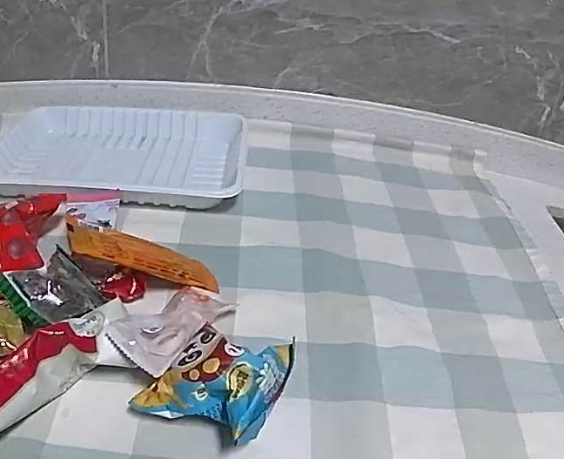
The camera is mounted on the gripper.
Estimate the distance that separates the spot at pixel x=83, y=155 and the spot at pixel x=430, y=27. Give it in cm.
44.0
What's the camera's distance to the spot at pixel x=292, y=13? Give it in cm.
59.4
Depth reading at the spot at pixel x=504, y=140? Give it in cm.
67.7
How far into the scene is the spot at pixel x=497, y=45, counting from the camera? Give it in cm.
61.4
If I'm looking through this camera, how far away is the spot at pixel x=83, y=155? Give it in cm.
57.1
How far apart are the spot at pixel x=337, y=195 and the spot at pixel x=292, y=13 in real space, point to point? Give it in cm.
22.4
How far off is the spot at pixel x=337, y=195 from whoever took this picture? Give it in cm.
56.3
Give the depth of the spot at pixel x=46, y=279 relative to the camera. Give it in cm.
34.3
